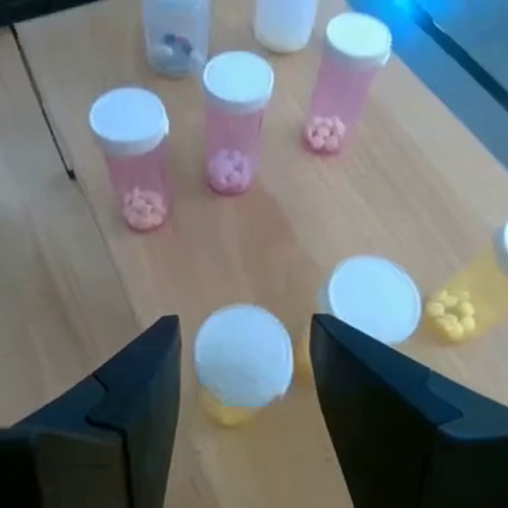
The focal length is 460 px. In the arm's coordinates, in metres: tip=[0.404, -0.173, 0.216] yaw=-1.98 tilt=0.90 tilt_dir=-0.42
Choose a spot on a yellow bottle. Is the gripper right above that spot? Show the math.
Yellow bottle: pixel (243, 366)
Where the gripper would land: (247, 354)
Error right in the image ≈ -0.002 m
Error up in the image ≈ -0.004 m
Image right, in the arm's axes = (cos(yaw), sin(yaw)) = (cos(-1.98), sin(-1.98)) = (-0.398, -0.917)
Image up, in the arm's axes = (-sin(yaw), cos(yaw)) = (0.917, -0.398)
Move = error right * image right + error up * image up = -0.002 * (-0.398, -0.917) + (-0.004) * (0.917, -0.398) = (-0.003, 0.003) m
Target = tip + move = (0.404, -0.173) + (-0.003, 0.003) = (0.401, -0.170) m
Distance to move = sqrt((-0.003)^2 + 0.003^2) = 0.004 m
Lined up (within 0.02 m)? 0.004 < 0.02, so yes
